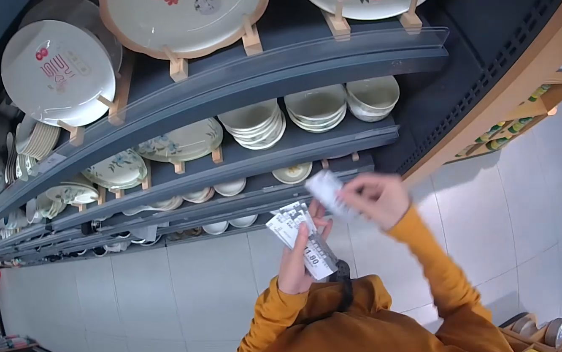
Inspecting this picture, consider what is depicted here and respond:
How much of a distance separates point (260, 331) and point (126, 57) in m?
0.498

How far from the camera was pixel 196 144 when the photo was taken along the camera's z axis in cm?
59.3

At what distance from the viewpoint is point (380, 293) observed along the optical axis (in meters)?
0.554

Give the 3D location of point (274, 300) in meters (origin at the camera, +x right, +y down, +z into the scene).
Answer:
(-0.010, 0.186, 0.357)

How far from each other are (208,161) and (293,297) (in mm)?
385

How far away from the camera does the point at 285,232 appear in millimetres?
364

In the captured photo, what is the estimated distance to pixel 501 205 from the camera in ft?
4.263

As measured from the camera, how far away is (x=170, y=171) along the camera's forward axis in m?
0.618

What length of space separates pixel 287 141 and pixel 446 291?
0.433m

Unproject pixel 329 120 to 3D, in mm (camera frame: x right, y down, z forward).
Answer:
(95, -111, 501)

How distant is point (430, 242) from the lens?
31.3 cm

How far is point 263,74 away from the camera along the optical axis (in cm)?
29.7

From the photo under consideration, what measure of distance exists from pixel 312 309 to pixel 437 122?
0.466m

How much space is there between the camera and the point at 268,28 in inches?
12.45

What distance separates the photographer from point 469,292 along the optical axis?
305 mm

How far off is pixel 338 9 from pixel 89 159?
438mm

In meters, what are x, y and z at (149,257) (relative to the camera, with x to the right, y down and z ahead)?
(-0.922, 0.549, 1.567)
